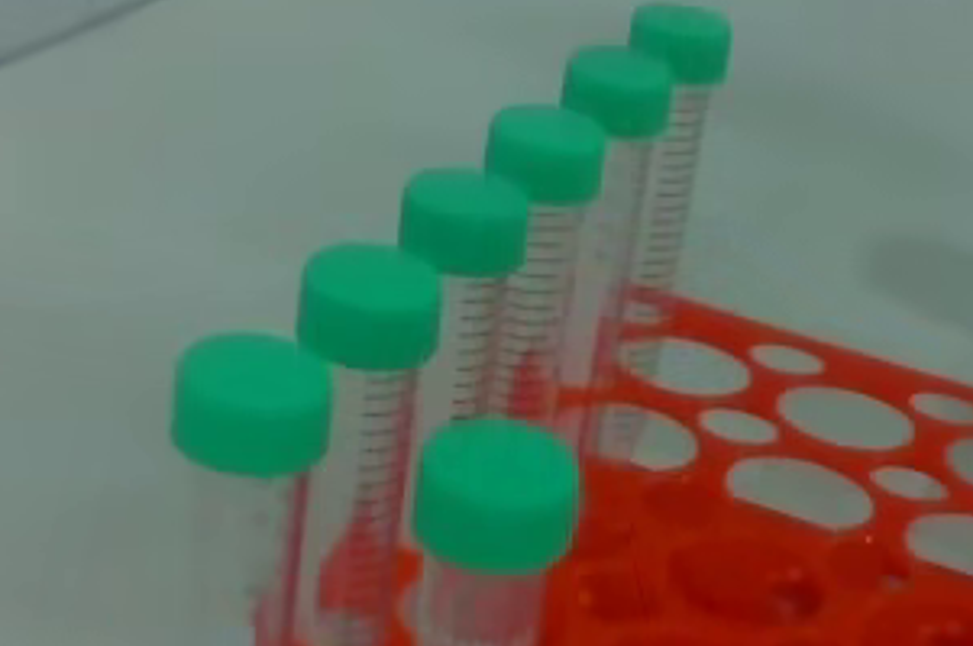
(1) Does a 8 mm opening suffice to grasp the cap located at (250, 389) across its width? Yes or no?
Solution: no
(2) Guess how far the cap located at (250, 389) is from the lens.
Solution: 10.0 in
